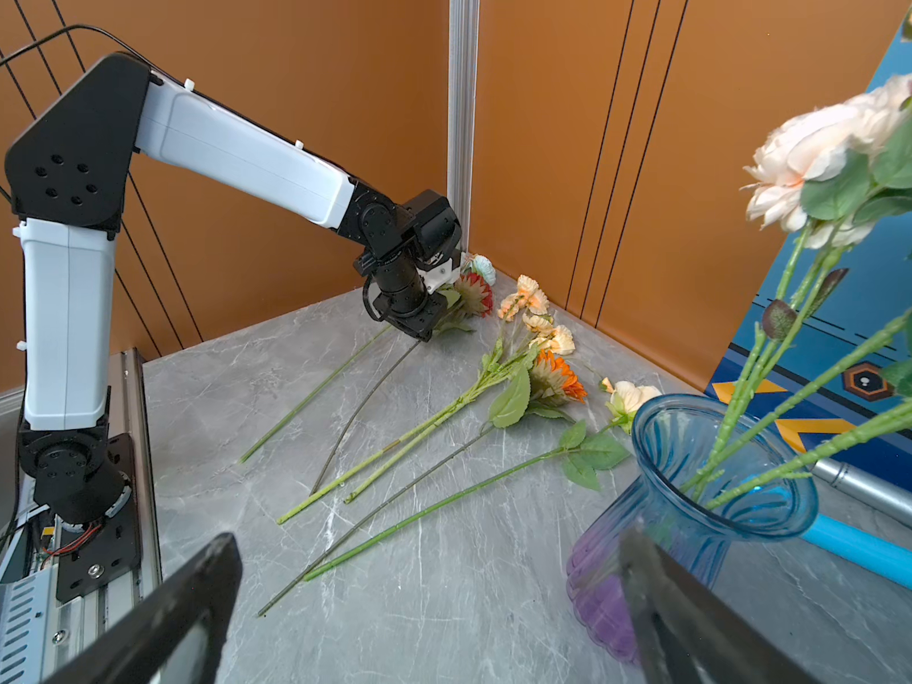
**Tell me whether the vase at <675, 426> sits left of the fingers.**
Nope

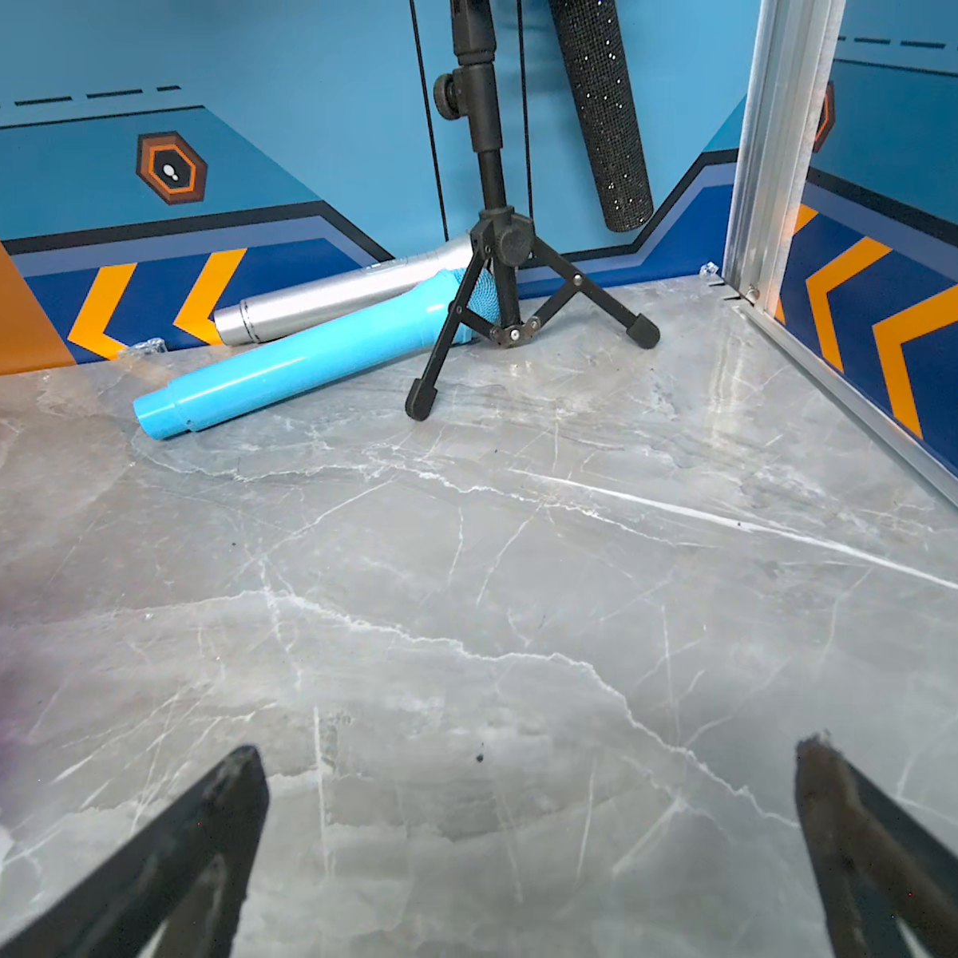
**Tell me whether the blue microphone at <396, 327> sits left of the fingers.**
Yep

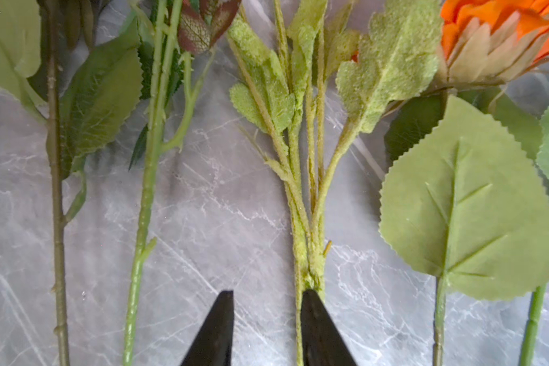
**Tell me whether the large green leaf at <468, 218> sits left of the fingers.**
Nope

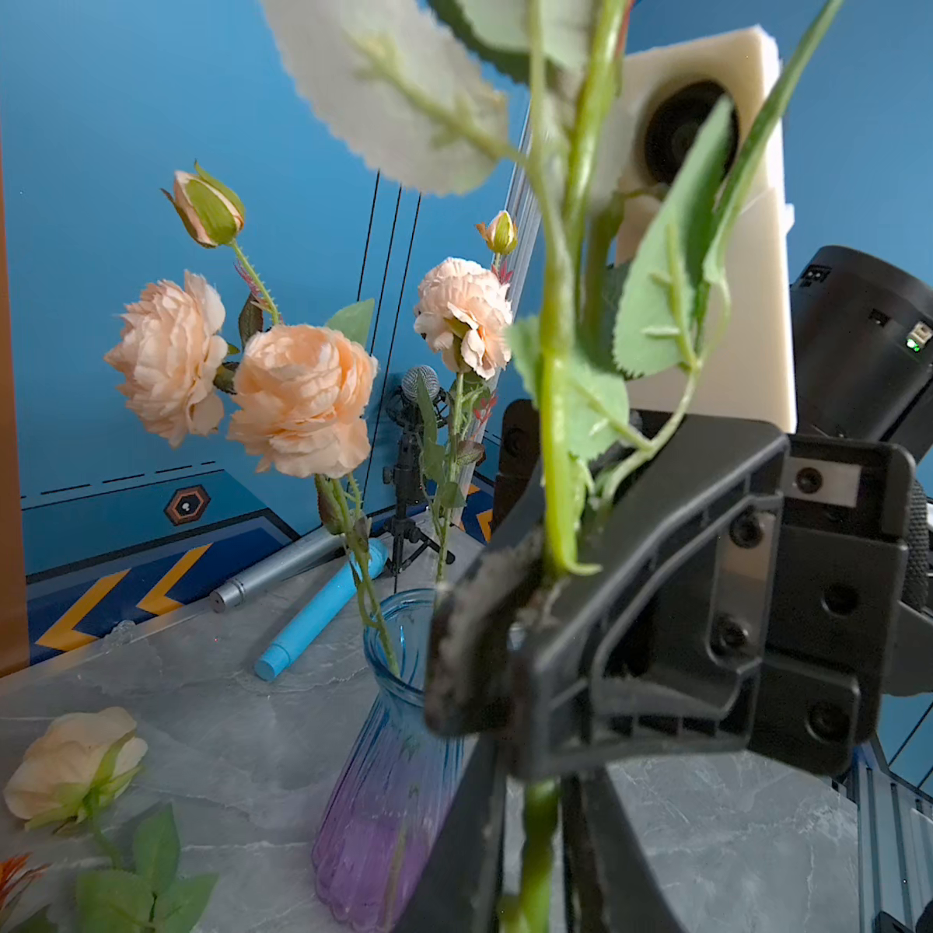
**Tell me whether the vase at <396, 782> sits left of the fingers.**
Yep

